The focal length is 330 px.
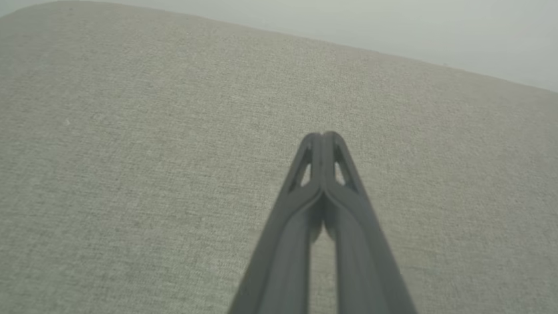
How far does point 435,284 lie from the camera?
0.197 metres

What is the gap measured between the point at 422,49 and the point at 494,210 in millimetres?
449

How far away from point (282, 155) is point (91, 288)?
137 millimetres

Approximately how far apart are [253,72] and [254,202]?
168mm

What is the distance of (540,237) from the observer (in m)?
0.223

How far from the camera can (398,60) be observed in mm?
426

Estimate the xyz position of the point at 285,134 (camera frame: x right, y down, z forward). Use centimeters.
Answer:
(0.5, -1.9, 27.7)

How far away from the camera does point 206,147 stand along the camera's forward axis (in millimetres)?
257

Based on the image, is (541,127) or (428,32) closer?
(541,127)

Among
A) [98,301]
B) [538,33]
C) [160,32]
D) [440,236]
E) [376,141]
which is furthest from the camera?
[538,33]

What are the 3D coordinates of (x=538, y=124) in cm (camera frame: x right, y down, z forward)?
(29.6, -3.5, 33.2)

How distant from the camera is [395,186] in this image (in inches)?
9.69

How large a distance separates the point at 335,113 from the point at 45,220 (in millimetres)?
219

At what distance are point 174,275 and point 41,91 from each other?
0.208 metres

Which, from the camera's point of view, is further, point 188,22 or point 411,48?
point 411,48

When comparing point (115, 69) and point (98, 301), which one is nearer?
point (98, 301)

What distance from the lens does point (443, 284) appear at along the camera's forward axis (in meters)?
0.198

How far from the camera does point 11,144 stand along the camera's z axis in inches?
9.83

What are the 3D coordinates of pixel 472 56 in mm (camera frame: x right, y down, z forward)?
(379, -197, 582)

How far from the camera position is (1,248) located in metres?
0.197

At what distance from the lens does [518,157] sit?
285 millimetres

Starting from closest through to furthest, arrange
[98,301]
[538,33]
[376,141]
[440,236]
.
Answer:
[98,301] < [440,236] < [376,141] < [538,33]

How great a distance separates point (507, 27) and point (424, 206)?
51.5 cm
